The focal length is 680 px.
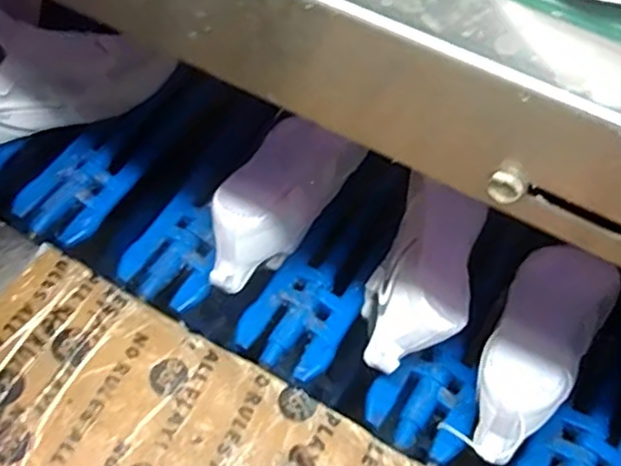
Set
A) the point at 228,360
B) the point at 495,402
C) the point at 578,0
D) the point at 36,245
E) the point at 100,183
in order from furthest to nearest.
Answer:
the point at 100,183, the point at 36,245, the point at 228,360, the point at 495,402, the point at 578,0

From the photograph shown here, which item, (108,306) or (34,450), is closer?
(34,450)

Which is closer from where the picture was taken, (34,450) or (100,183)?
(34,450)

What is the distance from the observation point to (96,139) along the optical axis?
0.754 meters

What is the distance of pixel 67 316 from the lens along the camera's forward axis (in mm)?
609

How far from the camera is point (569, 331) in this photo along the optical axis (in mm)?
588

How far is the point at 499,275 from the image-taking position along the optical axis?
0.705 metres

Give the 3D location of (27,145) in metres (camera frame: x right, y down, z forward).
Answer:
(-0.315, -0.097, 0.747)

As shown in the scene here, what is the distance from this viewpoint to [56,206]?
2.345 feet

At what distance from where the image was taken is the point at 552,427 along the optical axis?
61.1 centimetres

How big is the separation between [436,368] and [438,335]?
73 mm

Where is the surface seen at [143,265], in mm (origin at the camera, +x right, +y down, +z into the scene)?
(-170, 33, 681)

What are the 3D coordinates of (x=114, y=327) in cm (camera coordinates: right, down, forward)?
(-17.6, 8.5, 60.1)

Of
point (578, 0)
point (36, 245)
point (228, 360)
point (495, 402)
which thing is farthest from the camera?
point (36, 245)

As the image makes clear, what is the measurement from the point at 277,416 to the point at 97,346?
0.172 m

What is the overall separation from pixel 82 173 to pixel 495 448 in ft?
1.640

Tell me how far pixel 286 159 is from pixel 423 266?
18.0 cm

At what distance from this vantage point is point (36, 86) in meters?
0.706

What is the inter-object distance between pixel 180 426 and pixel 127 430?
4.4cm

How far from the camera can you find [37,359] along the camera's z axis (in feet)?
1.924

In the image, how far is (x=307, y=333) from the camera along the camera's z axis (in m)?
0.647

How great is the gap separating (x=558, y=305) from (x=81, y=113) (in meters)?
0.529
